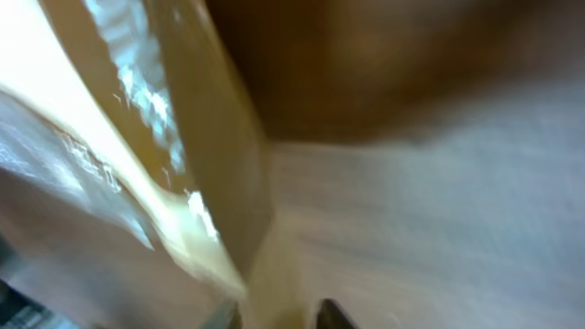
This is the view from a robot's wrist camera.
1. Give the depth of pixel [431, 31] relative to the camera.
86mm
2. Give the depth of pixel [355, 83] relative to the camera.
102mm
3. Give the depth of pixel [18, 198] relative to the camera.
312mm
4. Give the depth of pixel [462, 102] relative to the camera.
92mm
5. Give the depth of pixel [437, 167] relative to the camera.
105mm
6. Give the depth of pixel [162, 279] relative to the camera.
257mm
